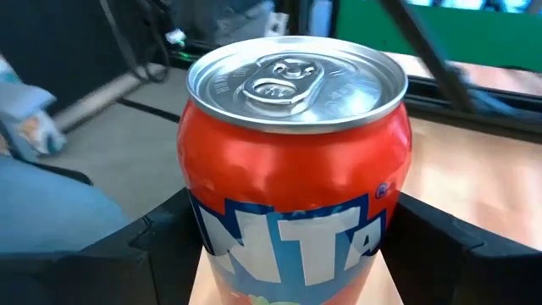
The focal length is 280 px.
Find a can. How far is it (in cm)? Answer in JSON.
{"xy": [294, 146], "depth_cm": 5.8}
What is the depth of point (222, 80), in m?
0.072
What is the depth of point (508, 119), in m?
0.300
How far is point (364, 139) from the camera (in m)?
0.060
